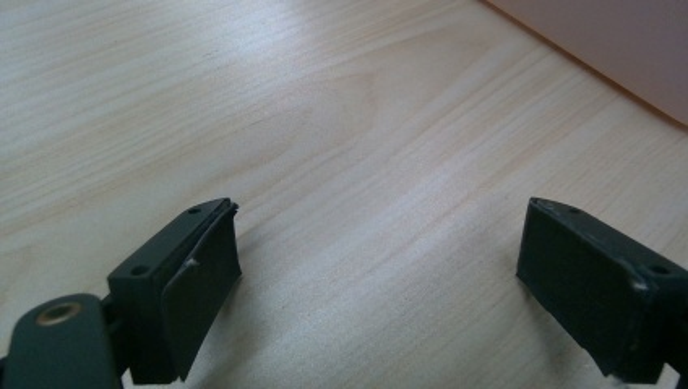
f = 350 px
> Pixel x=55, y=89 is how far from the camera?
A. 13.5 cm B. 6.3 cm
A. 13.5 cm
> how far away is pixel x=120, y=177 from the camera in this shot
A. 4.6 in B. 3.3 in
A. 4.6 in
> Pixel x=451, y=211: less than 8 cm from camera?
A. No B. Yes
A. No
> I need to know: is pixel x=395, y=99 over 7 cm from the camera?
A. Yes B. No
A. Yes
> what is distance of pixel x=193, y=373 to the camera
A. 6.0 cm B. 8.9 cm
B. 8.9 cm
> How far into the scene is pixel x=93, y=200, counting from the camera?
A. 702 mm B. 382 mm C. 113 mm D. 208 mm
C. 113 mm
